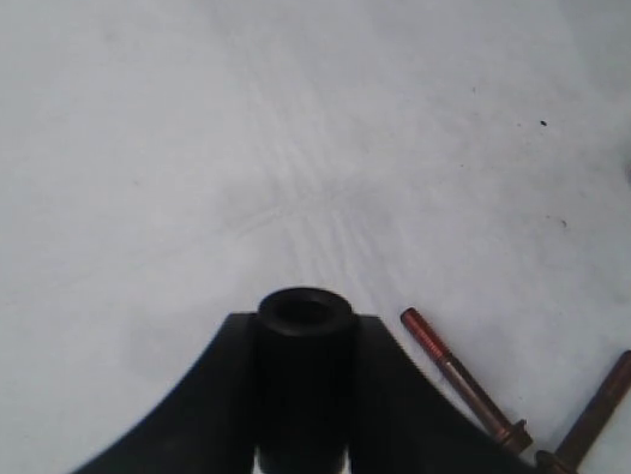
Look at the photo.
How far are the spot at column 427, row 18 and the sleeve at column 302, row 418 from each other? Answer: 31.6 centimetres
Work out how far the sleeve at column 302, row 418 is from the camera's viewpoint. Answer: 10.8 centimetres
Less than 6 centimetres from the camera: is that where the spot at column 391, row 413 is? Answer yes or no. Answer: No
